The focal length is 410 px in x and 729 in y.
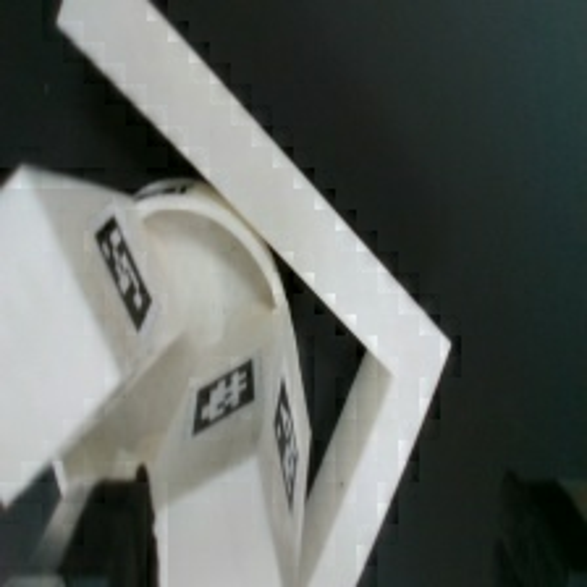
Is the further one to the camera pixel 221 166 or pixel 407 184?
pixel 407 184

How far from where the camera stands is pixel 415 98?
19.6cm

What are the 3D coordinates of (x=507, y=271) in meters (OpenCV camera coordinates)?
(0.109, -0.005, 0.217)

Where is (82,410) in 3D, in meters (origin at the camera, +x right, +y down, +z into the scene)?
(-0.052, 0.016, 0.100)

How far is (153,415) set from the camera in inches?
7.41

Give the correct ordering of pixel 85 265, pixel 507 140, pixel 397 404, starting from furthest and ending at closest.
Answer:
1. pixel 507 140
2. pixel 397 404
3. pixel 85 265

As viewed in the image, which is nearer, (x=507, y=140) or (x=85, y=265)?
(x=85, y=265)

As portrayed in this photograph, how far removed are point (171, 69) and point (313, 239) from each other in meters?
0.064

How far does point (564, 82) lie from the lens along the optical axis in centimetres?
20.6

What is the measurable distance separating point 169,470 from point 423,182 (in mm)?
142

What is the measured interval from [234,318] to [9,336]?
0.098 metres

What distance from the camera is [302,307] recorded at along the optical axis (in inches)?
7.96

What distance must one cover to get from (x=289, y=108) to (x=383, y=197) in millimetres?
52

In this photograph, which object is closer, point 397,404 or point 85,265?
point 85,265

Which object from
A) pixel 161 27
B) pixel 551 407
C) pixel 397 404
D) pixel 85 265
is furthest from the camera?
pixel 551 407

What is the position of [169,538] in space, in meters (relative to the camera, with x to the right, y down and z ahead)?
(-0.033, 0.036, 0.108)

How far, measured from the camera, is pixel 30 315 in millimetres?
95

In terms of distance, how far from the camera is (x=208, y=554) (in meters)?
0.110

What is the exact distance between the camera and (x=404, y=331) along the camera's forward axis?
180 mm

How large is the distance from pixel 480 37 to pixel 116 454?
0.660ft

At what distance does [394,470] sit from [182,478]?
0.109 metres

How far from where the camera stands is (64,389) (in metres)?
0.098

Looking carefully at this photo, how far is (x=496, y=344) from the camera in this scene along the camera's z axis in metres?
0.223
